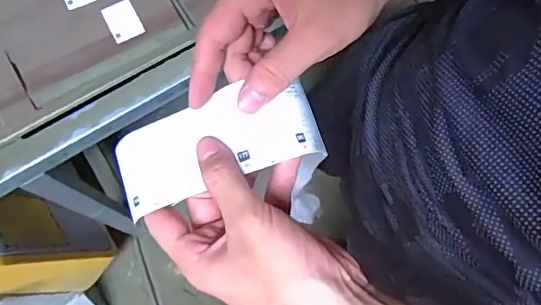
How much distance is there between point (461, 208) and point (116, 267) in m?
1.370

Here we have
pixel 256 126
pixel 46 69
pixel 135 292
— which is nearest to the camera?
pixel 256 126

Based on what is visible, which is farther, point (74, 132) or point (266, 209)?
point (74, 132)

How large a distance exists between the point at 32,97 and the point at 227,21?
0.464 m

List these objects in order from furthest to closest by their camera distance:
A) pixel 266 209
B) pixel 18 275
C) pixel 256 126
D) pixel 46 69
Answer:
pixel 18 275 > pixel 46 69 > pixel 256 126 > pixel 266 209

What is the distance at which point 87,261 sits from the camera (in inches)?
42.01

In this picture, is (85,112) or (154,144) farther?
(85,112)

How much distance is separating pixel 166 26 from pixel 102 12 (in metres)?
0.093

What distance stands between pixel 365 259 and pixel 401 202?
141 mm

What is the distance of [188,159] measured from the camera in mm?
315

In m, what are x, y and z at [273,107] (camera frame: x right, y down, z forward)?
(0.002, -0.031, 0.323)

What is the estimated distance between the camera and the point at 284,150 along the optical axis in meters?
0.311

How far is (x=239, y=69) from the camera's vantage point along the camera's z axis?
0.313 m

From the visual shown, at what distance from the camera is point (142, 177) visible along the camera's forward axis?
327 millimetres

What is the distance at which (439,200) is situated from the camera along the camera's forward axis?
0.323 meters

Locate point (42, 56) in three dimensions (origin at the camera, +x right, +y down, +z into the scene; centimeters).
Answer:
(-30.9, -13.0, 65.2)

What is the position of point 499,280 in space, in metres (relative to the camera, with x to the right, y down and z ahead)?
(0.157, 0.088, 0.315)

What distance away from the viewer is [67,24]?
0.673 m

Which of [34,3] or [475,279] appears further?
[34,3]

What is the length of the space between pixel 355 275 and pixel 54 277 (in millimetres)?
911

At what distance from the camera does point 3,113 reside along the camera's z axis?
0.637m

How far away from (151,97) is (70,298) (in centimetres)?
93.9

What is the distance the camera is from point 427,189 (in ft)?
1.090
